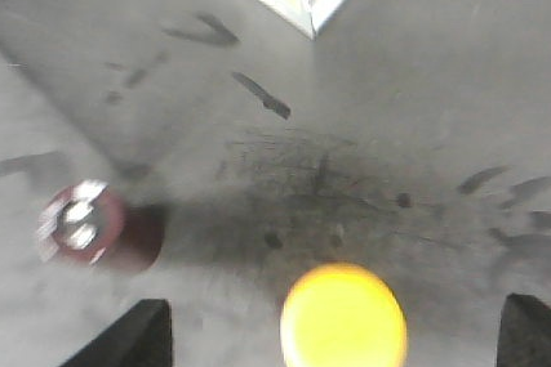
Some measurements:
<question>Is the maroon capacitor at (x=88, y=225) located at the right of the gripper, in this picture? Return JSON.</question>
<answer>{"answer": false}</answer>
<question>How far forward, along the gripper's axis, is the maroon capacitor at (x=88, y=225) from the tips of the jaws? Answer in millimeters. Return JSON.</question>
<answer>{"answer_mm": 110}</answer>
